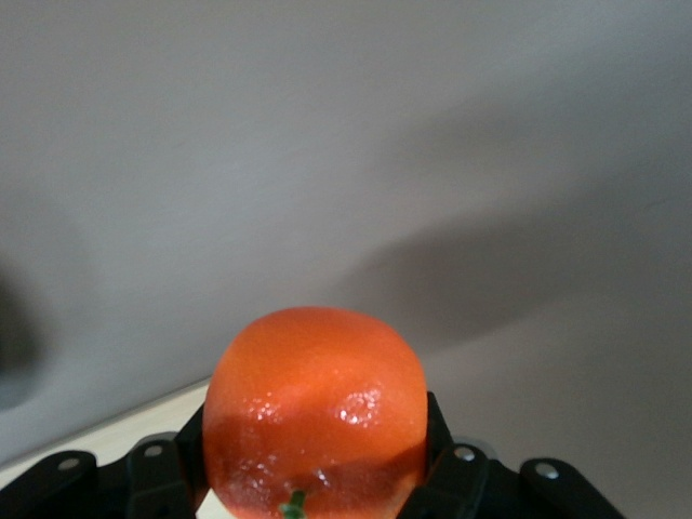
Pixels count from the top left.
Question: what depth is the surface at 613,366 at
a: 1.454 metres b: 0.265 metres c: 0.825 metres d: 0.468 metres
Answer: b

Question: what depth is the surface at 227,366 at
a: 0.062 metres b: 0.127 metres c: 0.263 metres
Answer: b

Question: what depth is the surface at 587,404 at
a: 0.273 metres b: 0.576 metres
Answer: a

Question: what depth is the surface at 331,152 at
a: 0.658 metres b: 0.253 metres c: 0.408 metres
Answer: b

